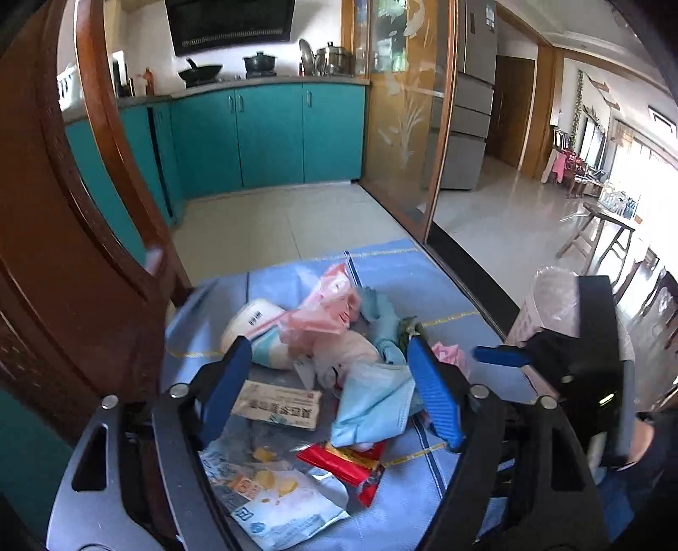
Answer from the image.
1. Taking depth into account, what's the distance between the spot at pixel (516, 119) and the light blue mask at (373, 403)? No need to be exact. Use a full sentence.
The light blue mask at (373, 403) lies at a distance from the spot at pixel (516, 119) of about 193 inches.
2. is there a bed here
No
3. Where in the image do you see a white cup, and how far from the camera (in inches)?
(254, 326), 11 inches
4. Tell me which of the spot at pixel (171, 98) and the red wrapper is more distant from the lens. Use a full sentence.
Comparing how far the spot at pixel (171, 98) and the red wrapper are from the camera, the farther is the spot at pixel (171, 98).
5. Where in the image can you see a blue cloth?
(428, 271)
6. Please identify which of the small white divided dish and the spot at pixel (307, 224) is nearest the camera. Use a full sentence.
I'd need a view that shows the small white divided dish, and this one doesn't.
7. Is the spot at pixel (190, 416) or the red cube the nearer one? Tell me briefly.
I can't spot any red cube.
